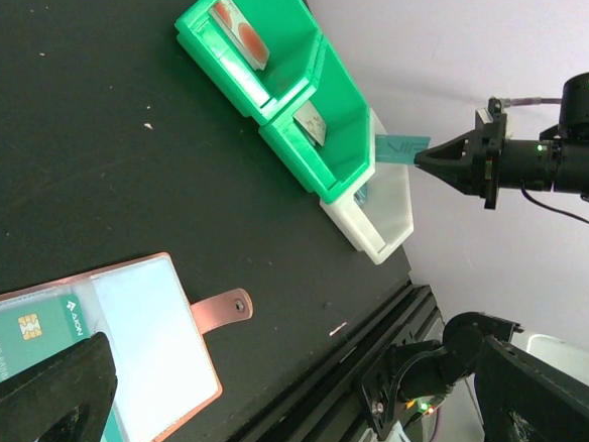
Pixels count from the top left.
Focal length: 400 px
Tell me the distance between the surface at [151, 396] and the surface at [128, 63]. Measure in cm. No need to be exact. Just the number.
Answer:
24
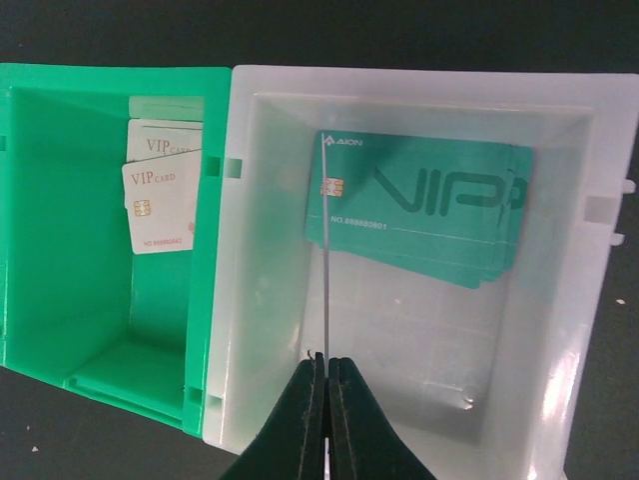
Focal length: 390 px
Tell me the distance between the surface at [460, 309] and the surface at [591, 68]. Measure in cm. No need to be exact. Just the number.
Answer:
12
